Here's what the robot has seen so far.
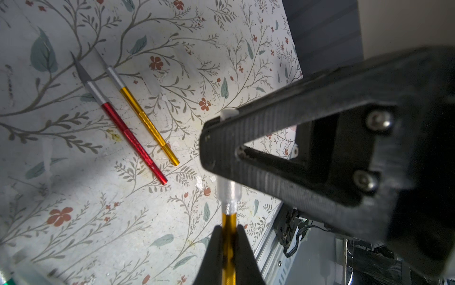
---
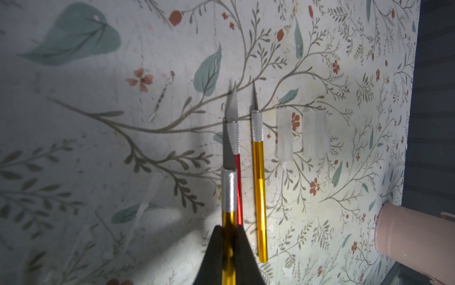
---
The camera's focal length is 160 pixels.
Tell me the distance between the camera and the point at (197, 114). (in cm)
Somewhere near 9.5 cm.
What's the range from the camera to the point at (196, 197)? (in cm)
That's 9.8 cm.
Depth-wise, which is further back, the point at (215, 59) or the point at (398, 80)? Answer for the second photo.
The point at (398, 80) is deeper.
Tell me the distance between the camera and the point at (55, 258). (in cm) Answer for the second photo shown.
That's 6.6 cm.
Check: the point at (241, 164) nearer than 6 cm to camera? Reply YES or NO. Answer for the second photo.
NO
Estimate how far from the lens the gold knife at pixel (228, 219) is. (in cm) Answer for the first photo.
8.4 cm.
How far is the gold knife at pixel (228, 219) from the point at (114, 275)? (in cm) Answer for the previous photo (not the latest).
It comes to 14.6 cm.
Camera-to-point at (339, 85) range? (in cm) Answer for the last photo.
Roughly 18.2 cm.
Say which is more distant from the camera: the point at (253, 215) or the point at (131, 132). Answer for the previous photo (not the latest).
That would be the point at (253, 215).
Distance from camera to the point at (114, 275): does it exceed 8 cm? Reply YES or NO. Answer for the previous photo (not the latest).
YES
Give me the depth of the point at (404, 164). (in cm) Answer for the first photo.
Roughly 5.2 cm from the viewpoint.
